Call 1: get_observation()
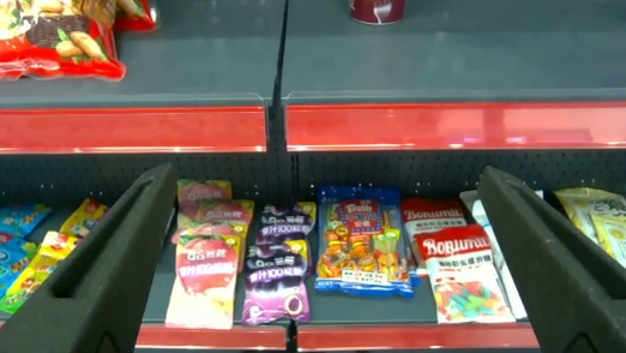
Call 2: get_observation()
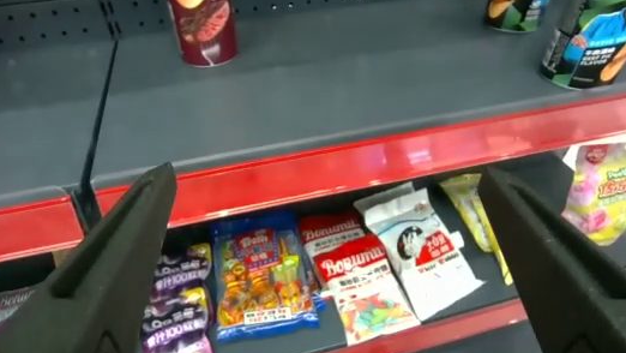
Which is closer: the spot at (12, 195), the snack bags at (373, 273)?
the spot at (12, 195)

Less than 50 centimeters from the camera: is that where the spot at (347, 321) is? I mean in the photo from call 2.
Nope

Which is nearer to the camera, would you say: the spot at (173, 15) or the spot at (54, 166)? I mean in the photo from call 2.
The closer one is the spot at (54, 166).

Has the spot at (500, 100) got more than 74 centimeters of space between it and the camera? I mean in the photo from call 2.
Nope

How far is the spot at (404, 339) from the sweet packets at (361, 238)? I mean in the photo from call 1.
Estimated: 18.2 centimeters.

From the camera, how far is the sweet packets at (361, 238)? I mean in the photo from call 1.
70.4 centimeters, roughly.

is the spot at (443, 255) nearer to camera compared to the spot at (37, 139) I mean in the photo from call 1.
Nope

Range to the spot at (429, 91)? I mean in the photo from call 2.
Estimated at 38.6 centimeters.

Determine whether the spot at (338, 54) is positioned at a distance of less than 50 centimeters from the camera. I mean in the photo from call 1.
Yep

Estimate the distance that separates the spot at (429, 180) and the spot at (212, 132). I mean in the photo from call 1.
Approximately 57.0 centimeters.

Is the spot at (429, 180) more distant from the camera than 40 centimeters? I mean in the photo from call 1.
Yep

